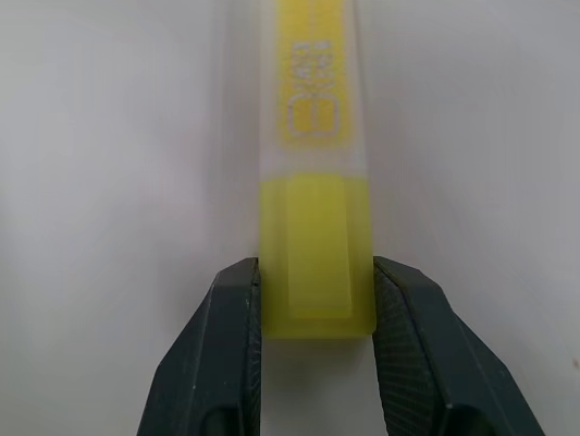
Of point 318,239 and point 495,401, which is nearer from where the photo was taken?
point 495,401

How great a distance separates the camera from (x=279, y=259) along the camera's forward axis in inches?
3.40

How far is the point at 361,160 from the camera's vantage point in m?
0.092

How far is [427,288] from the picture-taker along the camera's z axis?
7.4cm

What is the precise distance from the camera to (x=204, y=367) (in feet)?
0.202

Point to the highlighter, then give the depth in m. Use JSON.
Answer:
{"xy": [316, 191], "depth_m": 0.089}

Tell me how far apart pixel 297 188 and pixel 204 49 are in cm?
5.4

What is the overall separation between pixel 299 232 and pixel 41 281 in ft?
0.214

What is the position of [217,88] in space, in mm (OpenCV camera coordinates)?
(-20, -34, 115)

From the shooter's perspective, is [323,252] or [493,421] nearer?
[493,421]

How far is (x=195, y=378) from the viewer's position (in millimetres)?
60

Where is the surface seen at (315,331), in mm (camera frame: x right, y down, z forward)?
(5, 22, 84)

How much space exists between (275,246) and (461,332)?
38mm

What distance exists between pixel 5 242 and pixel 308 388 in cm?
8.2

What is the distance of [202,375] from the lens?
0.199ft

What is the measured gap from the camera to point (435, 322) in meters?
0.068

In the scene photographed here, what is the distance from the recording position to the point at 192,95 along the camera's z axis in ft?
0.377
